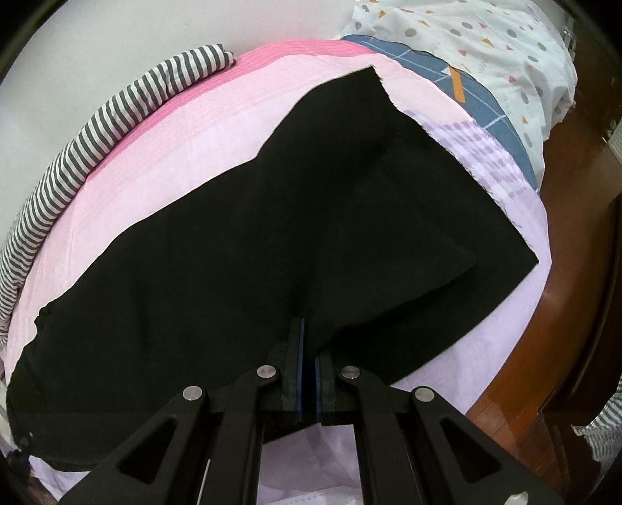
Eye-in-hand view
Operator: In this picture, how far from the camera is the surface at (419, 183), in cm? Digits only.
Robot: 15.1
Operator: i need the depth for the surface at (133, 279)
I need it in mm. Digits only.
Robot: 151
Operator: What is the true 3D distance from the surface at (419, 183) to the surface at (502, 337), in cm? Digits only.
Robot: 12.4
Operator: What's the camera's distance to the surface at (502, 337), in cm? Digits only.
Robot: 11.6
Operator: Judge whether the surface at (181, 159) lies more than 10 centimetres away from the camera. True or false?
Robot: true
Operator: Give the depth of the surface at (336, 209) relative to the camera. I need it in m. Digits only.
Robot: 0.146
